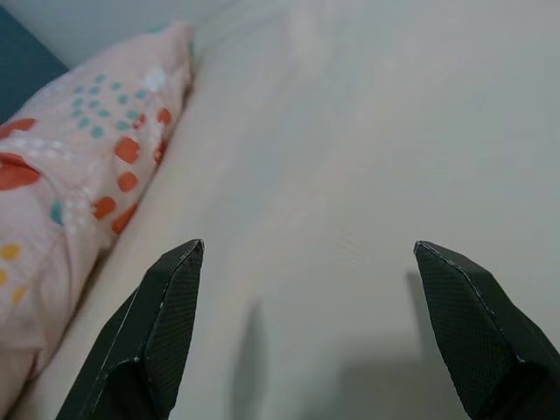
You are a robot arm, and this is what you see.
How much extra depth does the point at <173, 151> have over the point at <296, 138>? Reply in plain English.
The depth gap between the point at <296, 138> and the farther point at <173, 151> is 11.0 cm.
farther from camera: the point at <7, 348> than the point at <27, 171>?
No.
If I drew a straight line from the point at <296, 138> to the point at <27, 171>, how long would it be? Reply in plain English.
In the real scene, the point at <296, 138> and the point at <27, 171> are separated by 26.9 cm, point to point.
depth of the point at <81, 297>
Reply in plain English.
The camera depth at the point at <81, 297> is 32.0 cm.
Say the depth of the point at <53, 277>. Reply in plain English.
The estimated depth of the point at <53, 277> from the camera is 32.0 cm.
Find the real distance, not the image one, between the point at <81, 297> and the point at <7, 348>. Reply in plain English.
The segment joining the point at <81, 297> and the point at <7, 348> has a length of 6.2 cm.
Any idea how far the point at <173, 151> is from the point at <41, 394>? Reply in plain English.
The distance from the point at <173, 151> to the point at <41, 394> is 24.1 cm.
